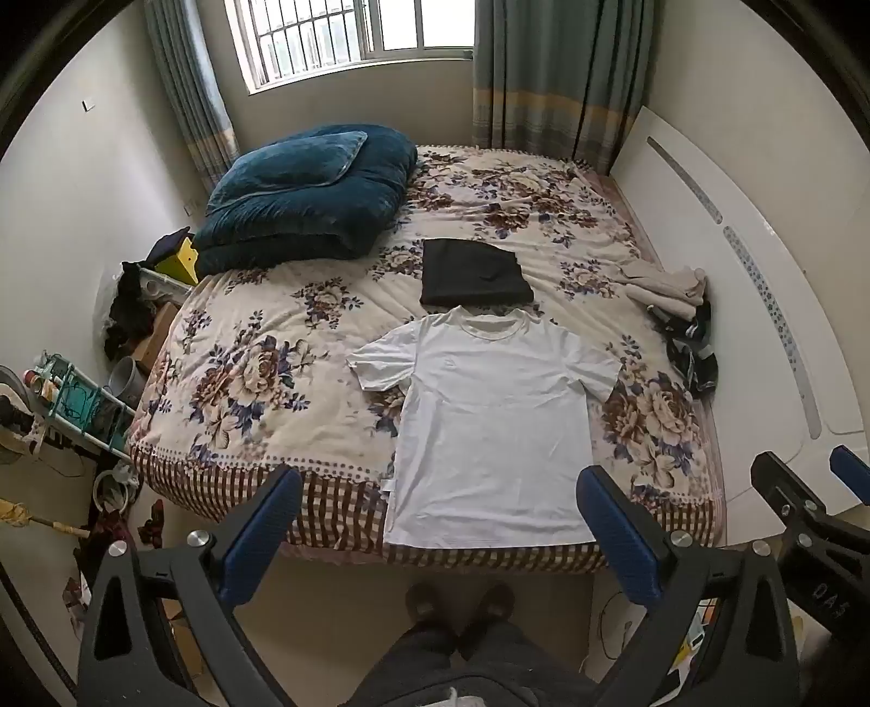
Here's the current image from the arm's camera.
width of the dark garment seen at [460, 271] (meters): 0.295
the white garment seen at [493, 447] / the floral blanket seen at [252, 384] distance (meters): 0.653
straight-line distance the dark garment seen at [460, 271] to the headboard seen at [708, 219] (meters): 0.897
